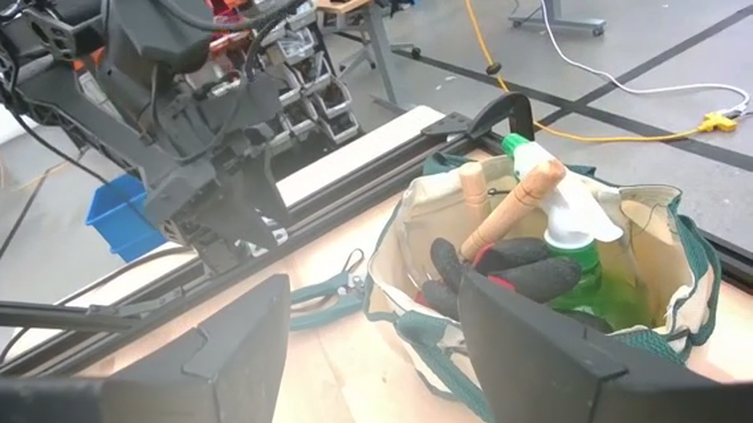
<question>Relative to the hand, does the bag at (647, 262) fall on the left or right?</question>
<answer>right</answer>
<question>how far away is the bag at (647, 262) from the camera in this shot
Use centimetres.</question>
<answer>about 24.7 cm</answer>
